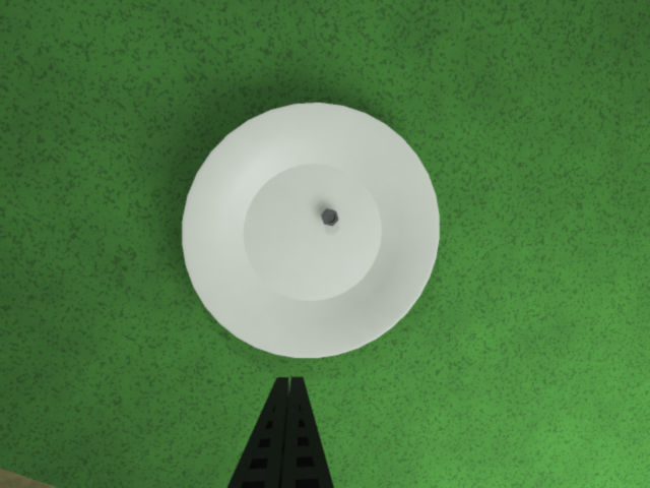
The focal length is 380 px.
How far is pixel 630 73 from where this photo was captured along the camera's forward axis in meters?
0.35

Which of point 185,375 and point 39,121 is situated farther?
point 185,375

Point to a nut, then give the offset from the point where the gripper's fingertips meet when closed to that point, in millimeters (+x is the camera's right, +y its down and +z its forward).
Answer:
[334,220], offset (20, -71, 190)

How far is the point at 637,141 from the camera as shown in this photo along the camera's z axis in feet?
1.19

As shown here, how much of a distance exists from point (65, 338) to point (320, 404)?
0.23 m

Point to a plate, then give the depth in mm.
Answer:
[284, 239], 323 mm

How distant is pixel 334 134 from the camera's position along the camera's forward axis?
0.986ft

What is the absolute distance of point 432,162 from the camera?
0.33 meters

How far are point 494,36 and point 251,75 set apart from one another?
20.3 centimetres

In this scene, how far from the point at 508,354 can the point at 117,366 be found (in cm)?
37.0

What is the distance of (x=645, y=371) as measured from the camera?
0.43 meters

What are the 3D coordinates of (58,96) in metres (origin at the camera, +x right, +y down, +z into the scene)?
(-0.192, -0.107, 0.276)

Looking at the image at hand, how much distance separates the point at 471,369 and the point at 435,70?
28.5 centimetres

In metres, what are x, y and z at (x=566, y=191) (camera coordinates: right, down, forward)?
(0.228, -0.049, 0.362)

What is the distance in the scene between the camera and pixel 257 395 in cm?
35.5

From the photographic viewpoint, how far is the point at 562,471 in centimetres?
44.0

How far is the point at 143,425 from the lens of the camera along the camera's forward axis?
343mm

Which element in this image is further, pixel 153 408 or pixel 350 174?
pixel 153 408

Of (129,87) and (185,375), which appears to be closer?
(129,87)
